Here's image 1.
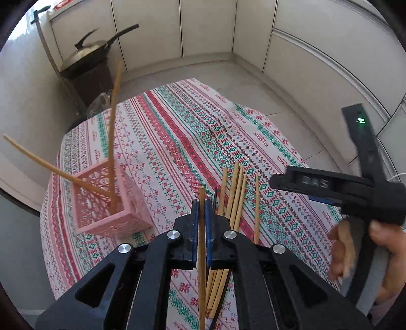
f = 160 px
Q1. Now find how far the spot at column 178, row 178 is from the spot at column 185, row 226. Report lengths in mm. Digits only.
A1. 176

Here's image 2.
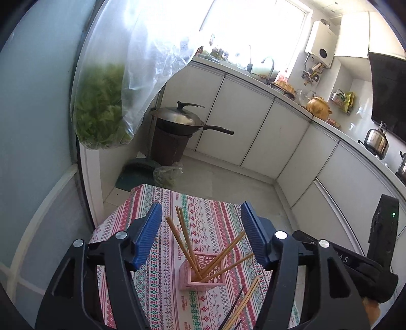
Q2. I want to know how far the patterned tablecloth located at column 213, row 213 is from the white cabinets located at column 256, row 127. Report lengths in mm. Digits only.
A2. 837

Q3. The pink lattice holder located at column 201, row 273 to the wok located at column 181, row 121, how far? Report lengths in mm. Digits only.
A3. 734

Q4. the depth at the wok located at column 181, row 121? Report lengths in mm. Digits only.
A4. 827

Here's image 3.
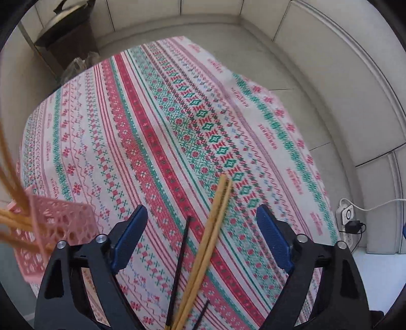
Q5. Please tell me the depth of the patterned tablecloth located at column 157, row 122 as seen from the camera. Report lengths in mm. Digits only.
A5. 179

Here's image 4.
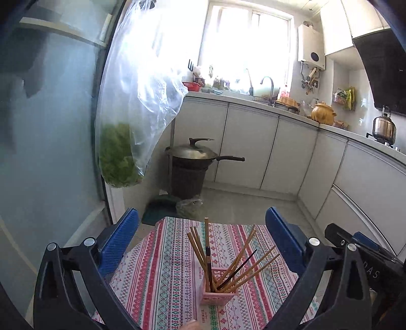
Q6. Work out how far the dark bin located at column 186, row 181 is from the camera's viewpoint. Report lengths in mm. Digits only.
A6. 1022

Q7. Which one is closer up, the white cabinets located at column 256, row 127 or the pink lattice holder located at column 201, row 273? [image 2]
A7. pink lattice holder

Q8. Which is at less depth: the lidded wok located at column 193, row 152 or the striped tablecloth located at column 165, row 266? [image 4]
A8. striped tablecloth

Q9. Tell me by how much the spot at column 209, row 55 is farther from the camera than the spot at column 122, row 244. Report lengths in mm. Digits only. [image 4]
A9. 1409

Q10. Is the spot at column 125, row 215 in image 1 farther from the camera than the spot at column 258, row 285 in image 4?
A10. No

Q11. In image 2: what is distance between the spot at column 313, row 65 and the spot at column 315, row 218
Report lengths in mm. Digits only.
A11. 1606

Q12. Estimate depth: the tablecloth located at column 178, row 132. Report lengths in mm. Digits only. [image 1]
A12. 300

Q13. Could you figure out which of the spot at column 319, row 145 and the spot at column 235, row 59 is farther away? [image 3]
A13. spot at column 235, row 59

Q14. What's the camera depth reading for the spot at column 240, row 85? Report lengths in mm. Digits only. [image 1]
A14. 863

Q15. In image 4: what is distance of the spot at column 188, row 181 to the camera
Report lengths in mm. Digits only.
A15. 1021

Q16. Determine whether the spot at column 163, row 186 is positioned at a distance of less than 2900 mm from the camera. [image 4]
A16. Yes

